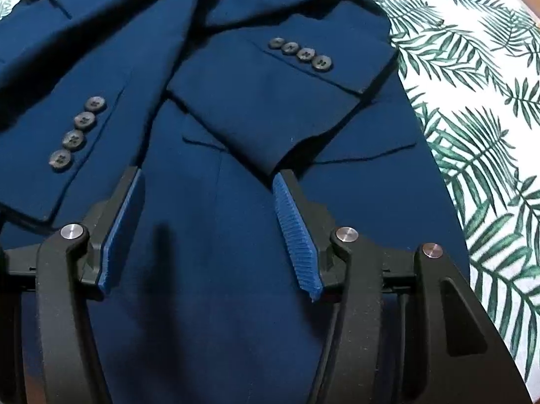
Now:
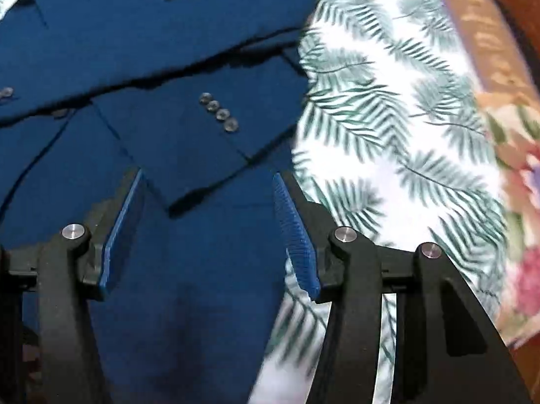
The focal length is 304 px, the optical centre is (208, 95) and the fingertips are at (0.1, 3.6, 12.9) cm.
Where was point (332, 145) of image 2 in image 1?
[436, 79]
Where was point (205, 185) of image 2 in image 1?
[316, 132]
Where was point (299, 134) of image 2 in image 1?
[397, 73]
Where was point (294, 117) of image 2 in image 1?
[392, 49]
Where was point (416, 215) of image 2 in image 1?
out of view
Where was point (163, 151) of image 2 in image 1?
[243, 99]
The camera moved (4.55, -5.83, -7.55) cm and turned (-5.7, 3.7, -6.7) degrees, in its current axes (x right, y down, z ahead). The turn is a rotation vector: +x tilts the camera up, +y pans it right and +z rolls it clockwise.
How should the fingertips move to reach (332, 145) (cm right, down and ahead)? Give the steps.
Same point in image 1: (436, 79)
Lens distortion: too large to triangulate
Depth ≈ 26.9 cm
Right of the camera ≈ 11.8 cm
Down from the camera ≈ 4.8 cm
From the fingertips = (right, down, depth) - fingertips = (11.8, 4.8, 26.9) - (0.1, 3.6, 12.9) = (11.7, 1.2, 14.0) cm
Between the fingers? no
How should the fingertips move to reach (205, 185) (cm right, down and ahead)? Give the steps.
Same point in image 1: (316, 132)
Lens distortion: small
Corrected for the turn = (316, 132) rotated by (5.7, -3.7, 6.7) degrees = (290, 112)
Disparity in x = 290 - 205 = 85 px
Pixels from centre = 290 - 208 = 82 px
Depth = (focal length * move right - pixels from centre * move ahead) / disparity = (304 * 4.55 - 82 * (-7.55)) / 85 = (1383.2 - (-619.1)) / 85 = 2002.3 / 85 = 23.6 cm
Right of the camera ≈ -0.2 cm
Down from the camera ≈ 7.2 cm
From the fingertips = (right, down, depth) - fingertips = (-0.2, 7.2, 23.6) - (0.1, 3.6, 12.9) = (-0.3, 3.6, 10.7) cm
Between the fingers? no
